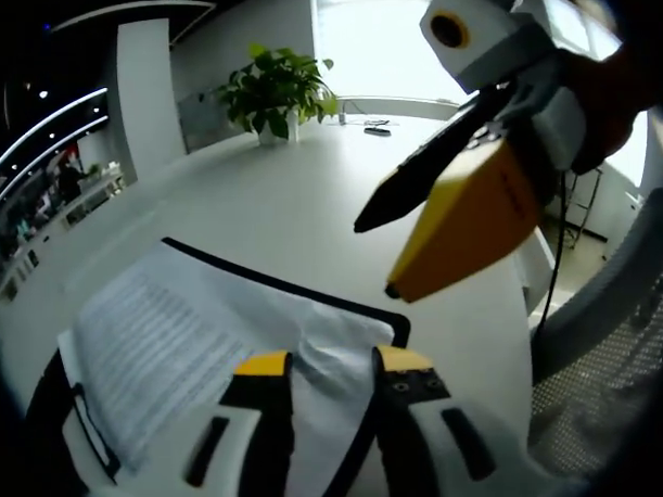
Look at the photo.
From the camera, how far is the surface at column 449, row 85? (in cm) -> 146.9 cm.
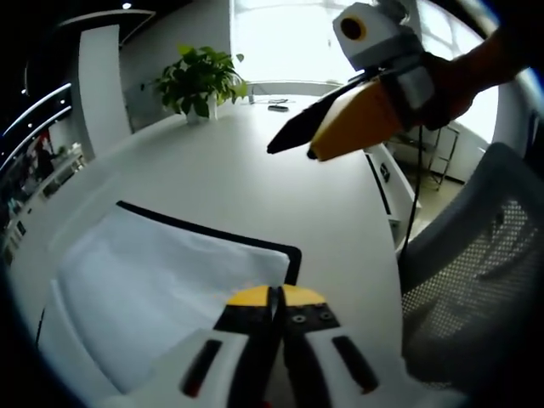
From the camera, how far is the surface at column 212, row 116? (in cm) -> 65.6 cm.
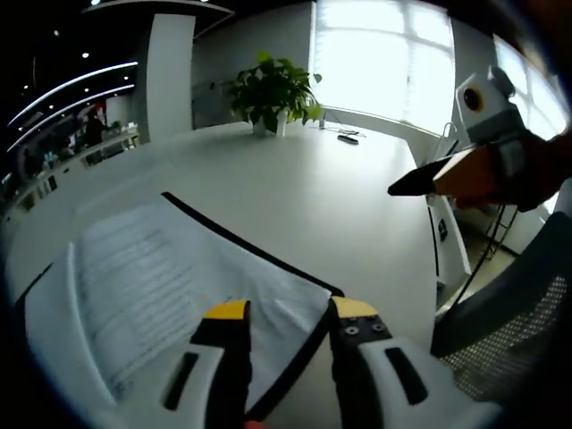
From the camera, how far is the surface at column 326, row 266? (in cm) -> 17.3 cm.
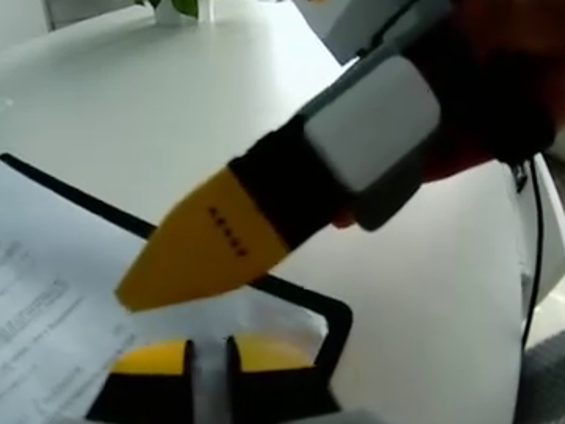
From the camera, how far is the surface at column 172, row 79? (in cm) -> 34.6 cm.
